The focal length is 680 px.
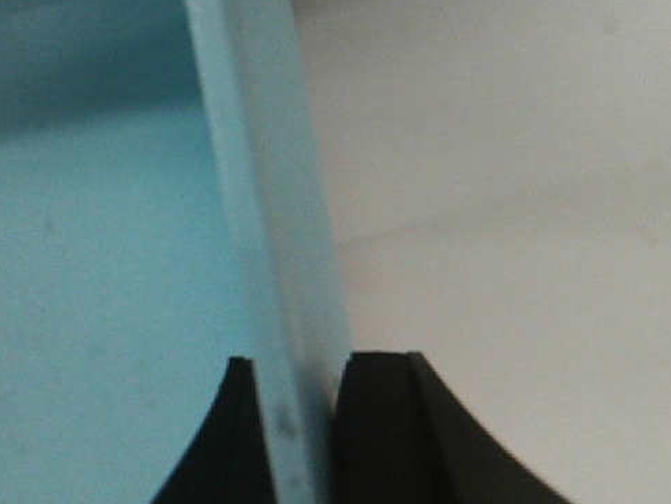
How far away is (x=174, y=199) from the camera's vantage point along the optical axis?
21.1cm

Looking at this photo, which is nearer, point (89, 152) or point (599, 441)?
point (89, 152)

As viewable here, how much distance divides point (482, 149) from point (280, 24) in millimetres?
109

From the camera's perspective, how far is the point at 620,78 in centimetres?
25.2

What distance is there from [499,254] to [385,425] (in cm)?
18.6

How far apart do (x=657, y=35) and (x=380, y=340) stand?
0.15m

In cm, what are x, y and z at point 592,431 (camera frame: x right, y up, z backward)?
(10.4, -7.2, -28.6)

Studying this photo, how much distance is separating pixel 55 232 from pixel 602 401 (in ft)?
0.71

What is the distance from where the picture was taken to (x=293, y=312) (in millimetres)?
115

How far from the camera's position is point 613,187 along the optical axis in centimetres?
26.1

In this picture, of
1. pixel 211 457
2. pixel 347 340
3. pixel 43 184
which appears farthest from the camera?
pixel 347 340

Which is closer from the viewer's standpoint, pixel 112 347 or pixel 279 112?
pixel 279 112

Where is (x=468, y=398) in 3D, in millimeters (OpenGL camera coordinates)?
(55, -60, -289)

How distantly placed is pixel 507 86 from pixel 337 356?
0.475ft

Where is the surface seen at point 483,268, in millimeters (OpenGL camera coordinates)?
(59, -6, -275)

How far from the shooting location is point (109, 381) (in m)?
0.21

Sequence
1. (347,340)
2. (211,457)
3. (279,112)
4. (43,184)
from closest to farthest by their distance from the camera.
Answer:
(211,457) < (279,112) < (43,184) < (347,340)

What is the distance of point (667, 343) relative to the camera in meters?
0.27

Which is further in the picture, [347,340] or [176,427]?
[347,340]

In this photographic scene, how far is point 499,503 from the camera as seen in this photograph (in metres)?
0.08

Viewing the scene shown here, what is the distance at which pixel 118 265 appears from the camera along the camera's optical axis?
8.22 inches

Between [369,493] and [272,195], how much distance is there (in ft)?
0.17

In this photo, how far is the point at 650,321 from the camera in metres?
0.27
